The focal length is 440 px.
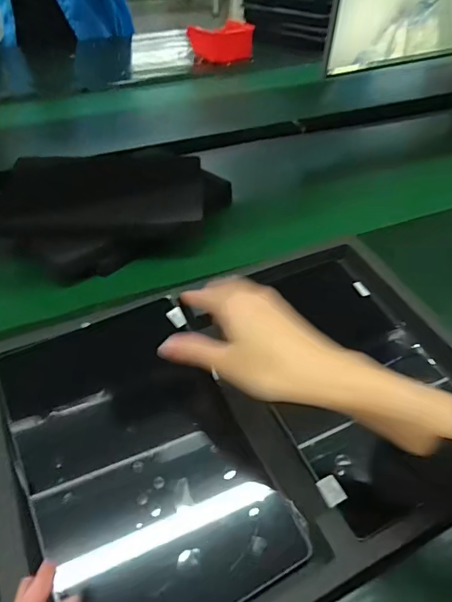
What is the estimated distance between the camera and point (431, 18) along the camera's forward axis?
84.2 centimetres

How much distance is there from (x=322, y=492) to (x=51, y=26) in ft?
4.84

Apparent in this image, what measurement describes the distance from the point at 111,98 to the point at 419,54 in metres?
0.70

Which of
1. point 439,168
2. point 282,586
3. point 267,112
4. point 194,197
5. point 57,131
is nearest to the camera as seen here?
point 282,586

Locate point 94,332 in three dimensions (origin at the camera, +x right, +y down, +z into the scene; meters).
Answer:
(-0.202, 0.049, 0.683)

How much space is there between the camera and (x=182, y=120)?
117.4 cm

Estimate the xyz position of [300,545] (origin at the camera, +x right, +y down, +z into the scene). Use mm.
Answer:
(53, 175, 319)

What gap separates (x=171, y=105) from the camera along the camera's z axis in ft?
3.77

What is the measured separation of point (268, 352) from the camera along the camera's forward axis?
0.940 ft

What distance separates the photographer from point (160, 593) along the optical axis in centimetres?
29.2

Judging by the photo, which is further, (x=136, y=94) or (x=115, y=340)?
(x=136, y=94)

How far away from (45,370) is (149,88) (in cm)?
79.5

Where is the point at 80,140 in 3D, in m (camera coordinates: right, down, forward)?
(-0.366, -0.403, 1.115)

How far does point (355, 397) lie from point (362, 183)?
682 mm

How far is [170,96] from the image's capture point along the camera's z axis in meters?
1.13

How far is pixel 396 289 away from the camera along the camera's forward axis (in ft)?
1.57

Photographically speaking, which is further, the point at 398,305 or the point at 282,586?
the point at 398,305

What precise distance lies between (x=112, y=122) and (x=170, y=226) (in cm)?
73.5

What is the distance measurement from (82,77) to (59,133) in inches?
14.54

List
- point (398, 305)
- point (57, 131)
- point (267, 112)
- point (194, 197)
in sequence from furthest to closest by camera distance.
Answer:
1. point (267, 112)
2. point (57, 131)
3. point (194, 197)
4. point (398, 305)

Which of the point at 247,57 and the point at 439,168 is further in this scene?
the point at 247,57

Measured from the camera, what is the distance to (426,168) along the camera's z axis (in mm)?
879

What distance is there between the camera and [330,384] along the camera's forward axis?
274 millimetres
